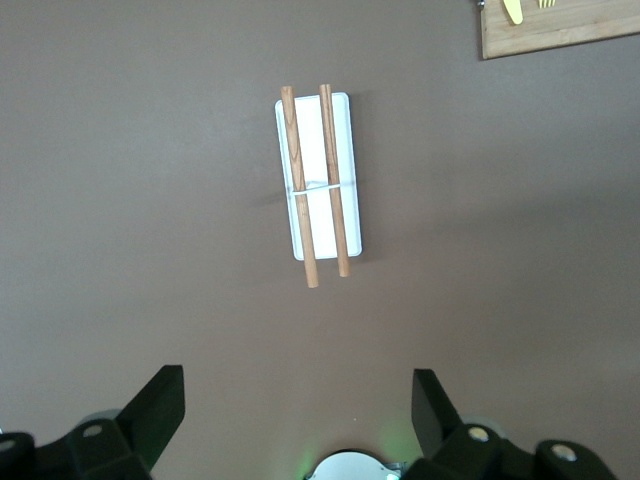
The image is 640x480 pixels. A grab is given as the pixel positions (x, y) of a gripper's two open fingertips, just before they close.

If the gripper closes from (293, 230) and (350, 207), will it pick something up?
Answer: Yes

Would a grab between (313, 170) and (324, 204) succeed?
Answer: Yes

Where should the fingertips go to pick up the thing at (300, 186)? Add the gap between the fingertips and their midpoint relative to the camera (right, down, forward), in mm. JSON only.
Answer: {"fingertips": [[315, 171], [322, 204]], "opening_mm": 41, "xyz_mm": [-5, -70, 480]}

